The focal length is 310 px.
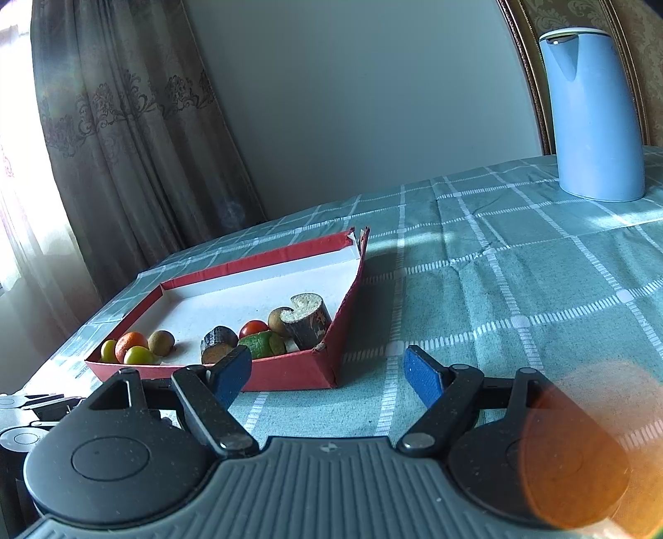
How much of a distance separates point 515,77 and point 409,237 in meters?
0.84

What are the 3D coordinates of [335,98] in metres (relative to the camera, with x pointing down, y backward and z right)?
(-0.666, -1.029, 0.027)

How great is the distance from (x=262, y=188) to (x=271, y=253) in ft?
3.63

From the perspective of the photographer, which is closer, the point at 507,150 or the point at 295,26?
the point at 507,150

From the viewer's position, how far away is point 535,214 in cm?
29.5

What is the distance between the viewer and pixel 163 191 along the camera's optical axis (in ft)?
3.35

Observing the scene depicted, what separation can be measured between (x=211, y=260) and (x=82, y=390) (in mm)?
347

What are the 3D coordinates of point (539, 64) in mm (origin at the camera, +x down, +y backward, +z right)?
(-596, -559, 594)

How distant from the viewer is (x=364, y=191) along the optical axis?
1.19m

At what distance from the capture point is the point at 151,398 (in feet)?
0.28

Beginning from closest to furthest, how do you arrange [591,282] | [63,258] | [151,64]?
1. [591,282]
2. [63,258]
3. [151,64]

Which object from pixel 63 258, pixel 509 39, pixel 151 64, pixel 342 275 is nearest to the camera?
pixel 342 275

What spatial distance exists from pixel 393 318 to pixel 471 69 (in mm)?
965

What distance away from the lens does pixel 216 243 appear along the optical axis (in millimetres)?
707

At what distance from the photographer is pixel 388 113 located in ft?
3.21

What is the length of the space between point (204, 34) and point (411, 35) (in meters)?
0.97

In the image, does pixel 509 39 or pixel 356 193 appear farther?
pixel 356 193

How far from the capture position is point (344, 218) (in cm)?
49.7

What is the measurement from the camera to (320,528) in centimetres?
3.5

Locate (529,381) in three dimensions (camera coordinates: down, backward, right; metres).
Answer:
(0.032, -0.076, 0.062)

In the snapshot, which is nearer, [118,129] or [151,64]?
[118,129]

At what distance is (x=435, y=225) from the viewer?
14.13 inches

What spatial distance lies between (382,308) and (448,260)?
0.284 feet
